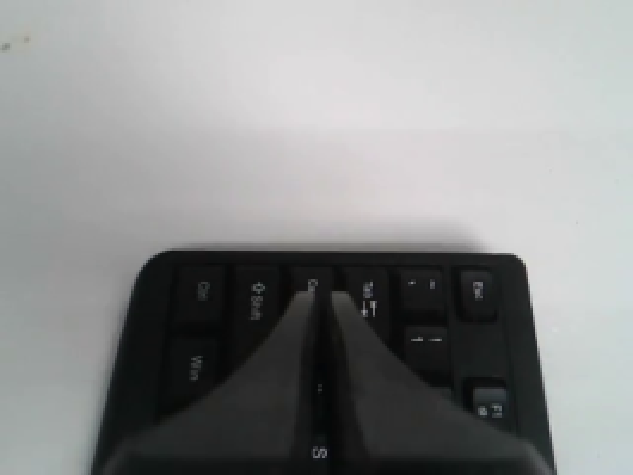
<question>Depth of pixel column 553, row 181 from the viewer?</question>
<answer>That's 0.209 metres.</answer>
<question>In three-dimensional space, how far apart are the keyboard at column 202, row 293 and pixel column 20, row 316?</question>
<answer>Close to 0.070 metres.</answer>
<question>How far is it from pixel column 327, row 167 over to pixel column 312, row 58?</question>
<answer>Approximately 0.056 metres.</answer>
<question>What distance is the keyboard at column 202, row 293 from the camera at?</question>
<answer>Roughly 0.166 metres from the viewpoint.</answer>
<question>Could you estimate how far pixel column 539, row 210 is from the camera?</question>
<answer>Close to 0.204 metres.</answer>
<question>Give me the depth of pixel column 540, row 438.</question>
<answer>Maybe 0.153 metres.</answer>
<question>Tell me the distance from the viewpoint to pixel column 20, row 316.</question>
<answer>Roughly 0.177 metres.</answer>
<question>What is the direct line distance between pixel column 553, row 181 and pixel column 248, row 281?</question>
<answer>Just about 0.137 metres.</answer>
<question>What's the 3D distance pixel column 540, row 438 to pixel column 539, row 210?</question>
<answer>Best guess: 0.091 metres.</answer>
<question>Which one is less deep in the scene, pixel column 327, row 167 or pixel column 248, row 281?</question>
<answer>Pixel column 248, row 281, it seems.</answer>
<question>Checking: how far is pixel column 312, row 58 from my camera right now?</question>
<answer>Somewhere near 0.226 metres.</answer>
